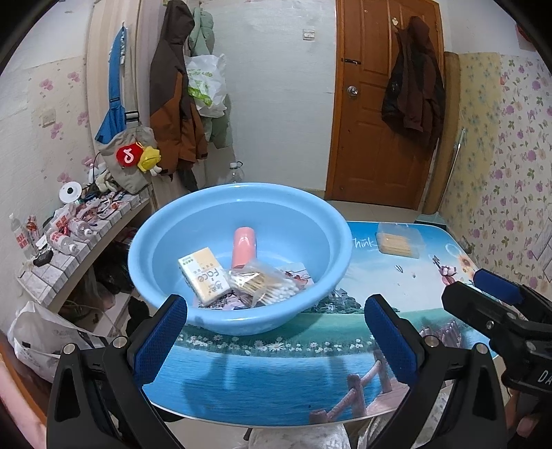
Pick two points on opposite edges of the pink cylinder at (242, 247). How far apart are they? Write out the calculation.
True size ≈ 3.3 cm
Edges: (233, 247), (255, 247)
Size in the image = 255 - 233 = 22 px
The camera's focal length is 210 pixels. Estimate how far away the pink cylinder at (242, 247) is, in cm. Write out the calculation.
Distance from the camera = focal length · true size / size in the image = 210 · 3.3 / 22 = 31.5 cm
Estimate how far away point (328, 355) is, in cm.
20.1
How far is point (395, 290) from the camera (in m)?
0.275
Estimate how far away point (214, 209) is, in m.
0.330
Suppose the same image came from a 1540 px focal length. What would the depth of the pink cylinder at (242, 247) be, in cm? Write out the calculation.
Distance from the camera = focal length · true size / size in the image = 1540 · 3.3 / 22 = 231.0 cm
